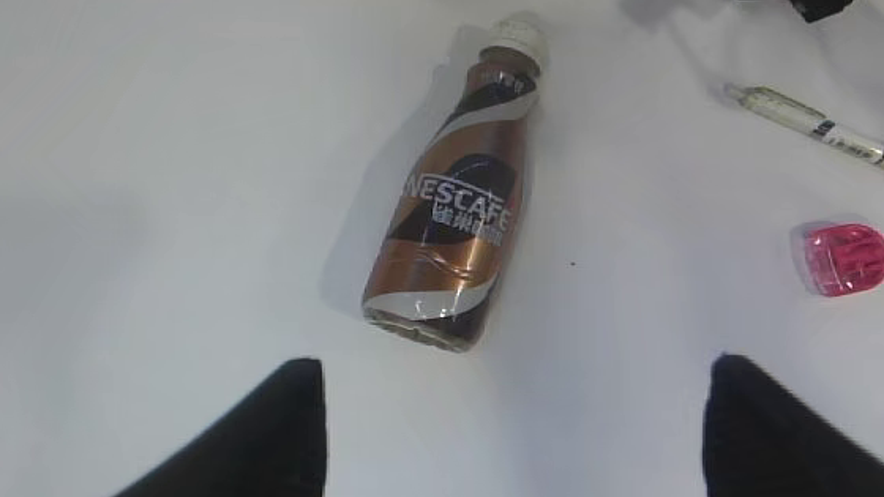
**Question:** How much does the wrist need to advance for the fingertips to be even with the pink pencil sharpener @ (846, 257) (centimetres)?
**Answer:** 28.0 centimetres

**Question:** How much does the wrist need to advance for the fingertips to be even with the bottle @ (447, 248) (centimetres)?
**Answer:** 21.3 centimetres

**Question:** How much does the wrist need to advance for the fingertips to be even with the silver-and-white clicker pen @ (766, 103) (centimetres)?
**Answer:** 32.8 centimetres

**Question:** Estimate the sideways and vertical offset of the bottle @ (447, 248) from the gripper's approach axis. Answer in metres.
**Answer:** left: 0.029 metres and down: 0.068 metres

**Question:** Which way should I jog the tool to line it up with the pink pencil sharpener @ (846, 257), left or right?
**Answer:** right

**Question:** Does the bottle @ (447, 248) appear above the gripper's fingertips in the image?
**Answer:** yes

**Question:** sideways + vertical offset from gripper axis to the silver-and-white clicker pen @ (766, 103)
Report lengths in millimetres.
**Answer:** right: 143 millimetres and down: 30 millimetres

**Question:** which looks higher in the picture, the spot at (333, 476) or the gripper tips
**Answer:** the gripper tips

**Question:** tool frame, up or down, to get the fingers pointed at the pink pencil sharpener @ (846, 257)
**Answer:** down

